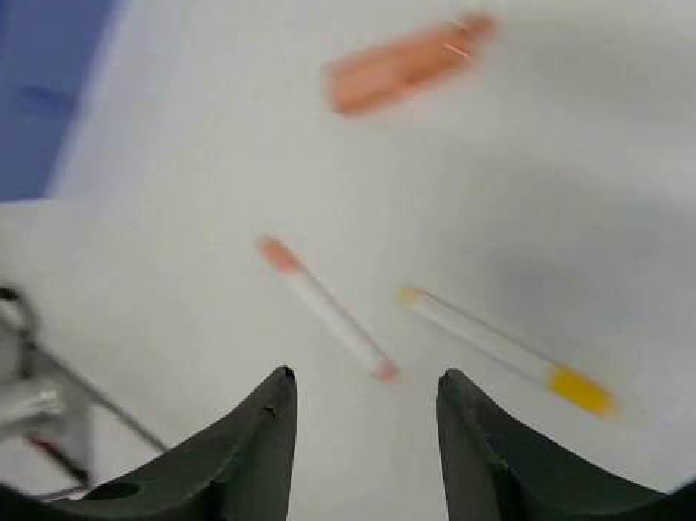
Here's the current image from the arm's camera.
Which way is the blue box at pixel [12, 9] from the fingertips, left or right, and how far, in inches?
left by 9.1 inches
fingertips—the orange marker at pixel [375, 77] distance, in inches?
8.0 inches
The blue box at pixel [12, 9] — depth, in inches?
14.6 inches
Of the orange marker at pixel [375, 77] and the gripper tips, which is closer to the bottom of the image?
the gripper tips
